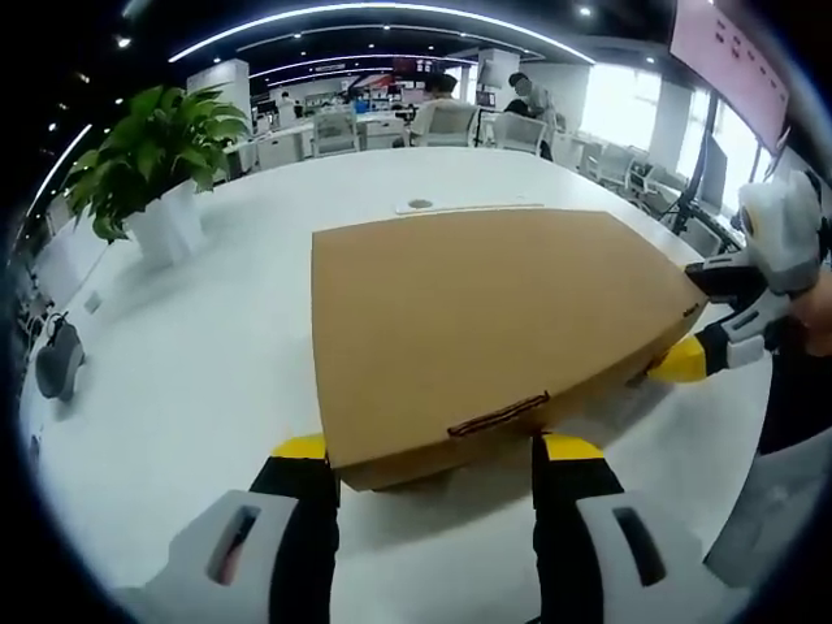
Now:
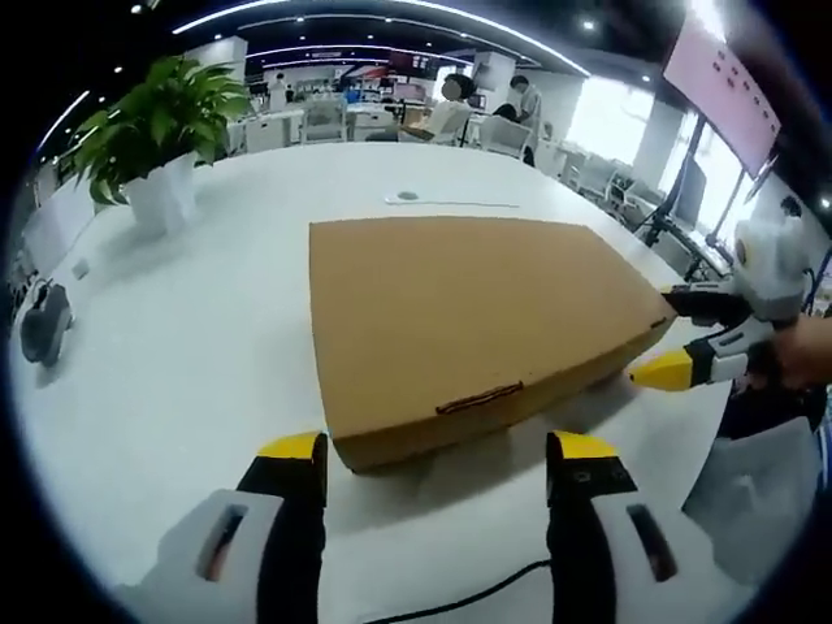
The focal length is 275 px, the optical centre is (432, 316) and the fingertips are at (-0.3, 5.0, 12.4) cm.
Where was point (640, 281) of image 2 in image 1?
[670, 269]
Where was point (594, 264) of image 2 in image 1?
[618, 253]
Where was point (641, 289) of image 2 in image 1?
[671, 277]
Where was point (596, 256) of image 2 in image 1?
[619, 244]
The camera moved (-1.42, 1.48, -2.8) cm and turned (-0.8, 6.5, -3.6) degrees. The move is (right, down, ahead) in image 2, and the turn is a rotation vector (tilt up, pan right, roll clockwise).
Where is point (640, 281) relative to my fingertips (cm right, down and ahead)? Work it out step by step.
Same point in image 1: (670, 269)
Lens distortion: too large to triangulate
Estimated depth ≈ 20.9 cm
Right of the camera ≈ 20.2 cm
Down from the camera ≈ -3.4 cm
From the fingertips = (right, down, depth) - fingertips = (20.2, -3.4, 20.9) - (-0.3, 5.0, 12.4) = (20.5, -8.4, 8.5) cm
Between the fingers? no
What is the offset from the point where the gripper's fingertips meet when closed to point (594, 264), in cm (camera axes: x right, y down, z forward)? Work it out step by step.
Same point in image 1: (618, 253)
Lens distortion: too large to triangulate
Estimated depth ≈ 20.8 cm
Right of the camera ≈ 14.3 cm
Down from the camera ≈ -4.5 cm
From the fingertips = (right, down, depth) - fingertips = (14.3, -4.5, 20.8) - (-0.3, 5.0, 12.4) = (14.6, -9.5, 8.4) cm
Between the fingers? no
